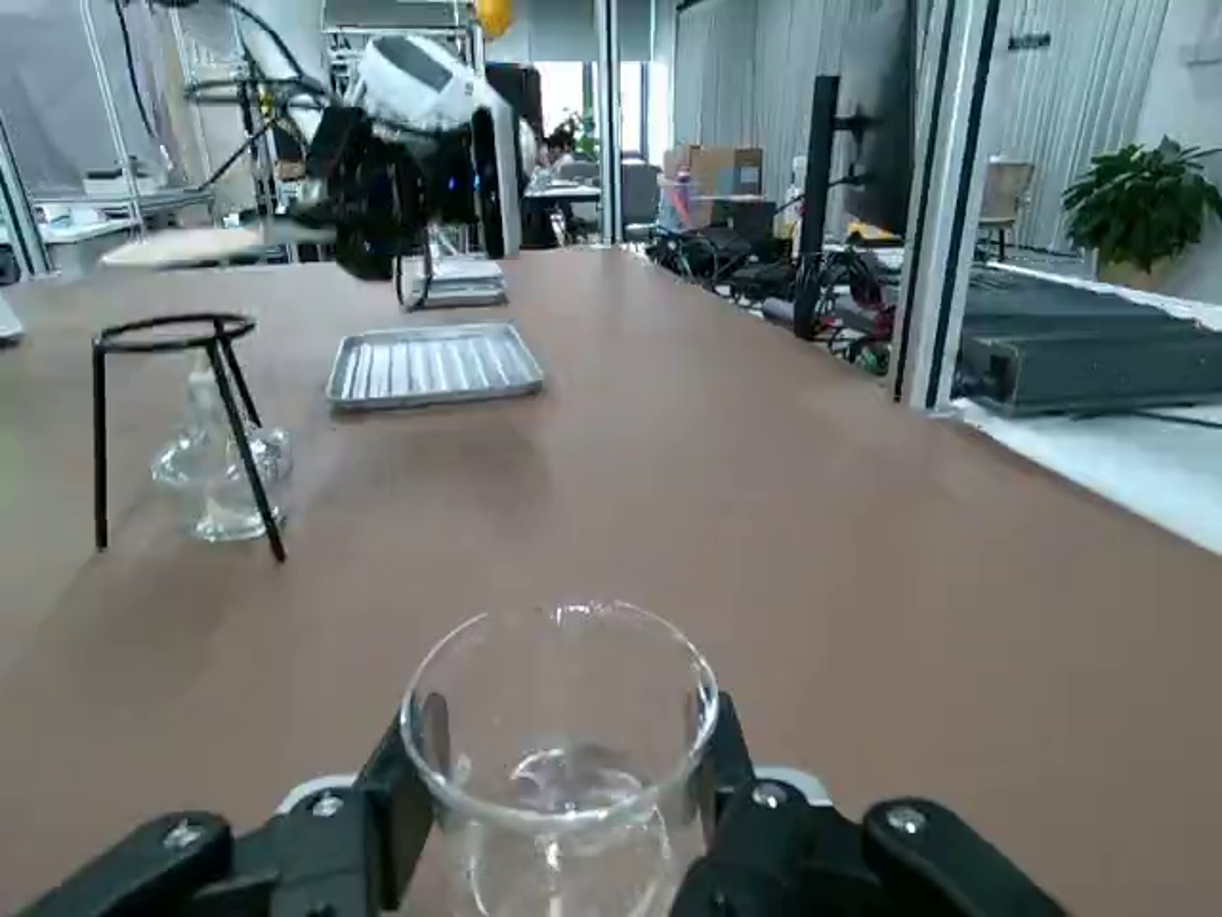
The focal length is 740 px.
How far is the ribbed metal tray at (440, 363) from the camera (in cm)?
74.0
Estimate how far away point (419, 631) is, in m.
0.356
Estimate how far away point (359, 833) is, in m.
0.099
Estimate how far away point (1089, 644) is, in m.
0.340
